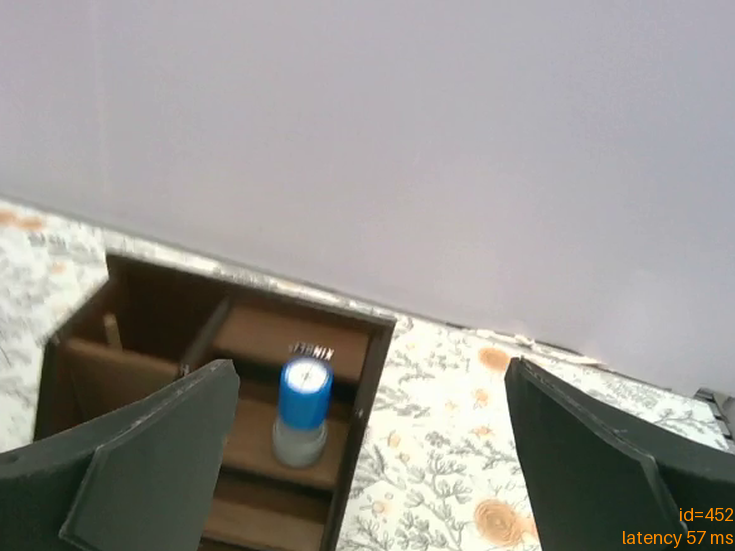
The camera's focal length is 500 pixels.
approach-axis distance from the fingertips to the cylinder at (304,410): 47 millimeters
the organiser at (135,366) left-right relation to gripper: left
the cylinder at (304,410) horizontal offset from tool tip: 36 millimeters left
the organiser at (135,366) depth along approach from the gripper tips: 72 millimeters
